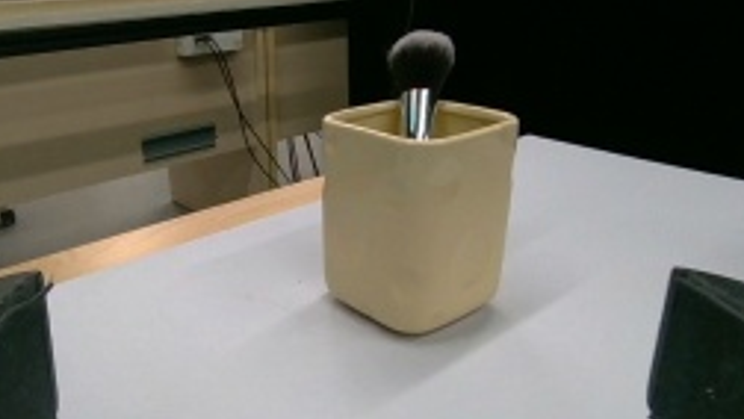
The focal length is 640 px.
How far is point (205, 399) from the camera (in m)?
0.303
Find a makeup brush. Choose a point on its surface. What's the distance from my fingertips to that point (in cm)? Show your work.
Where the fingertips would meet: at (336, 299), depth ~ 11.4 cm
Makeup brush: at (420, 54), depth ~ 35.4 cm
Ahead = object depth - fingertip depth = 35.4 - 11.4 = 24.0 cm
Right of the fingertips ~ 6.7 cm
Down from the fingertips ~ -12.0 cm
Total distance = sqrt(ahead**2 + right**2 + down**2) = sqrt(24.0**2 + 6.7**2 + (-12.0)**2) = 27.7 cm
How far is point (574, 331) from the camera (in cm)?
34.5
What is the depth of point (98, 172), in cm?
155.5
